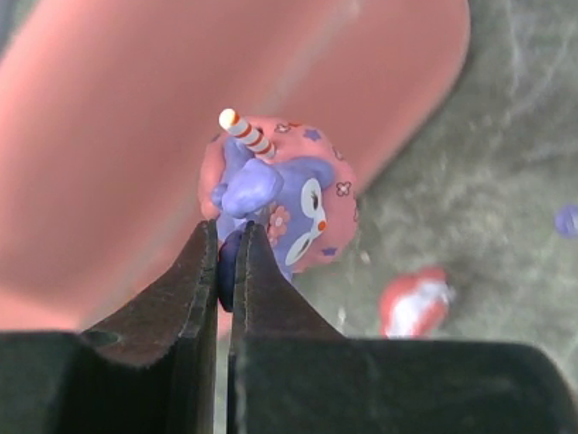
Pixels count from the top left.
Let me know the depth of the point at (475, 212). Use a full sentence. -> From where the picture was taken, the point at (475, 212) is about 39.0 cm away.
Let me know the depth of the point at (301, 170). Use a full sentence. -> From where the picture was taken, the point at (301, 170) is about 18.5 cm away.
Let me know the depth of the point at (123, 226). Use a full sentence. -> From where the picture was taken, the point at (123, 226) is about 27.6 cm away.
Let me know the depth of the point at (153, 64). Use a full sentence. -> From where the picture was taken, the point at (153, 64) is about 27.8 cm away.
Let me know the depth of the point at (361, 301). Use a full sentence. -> From where the picture was taken, the point at (361, 301) is about 42.0 cm away.
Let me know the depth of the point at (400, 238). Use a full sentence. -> From where the picture was taken, the point at (400, 238) is about 41.1 cm away.
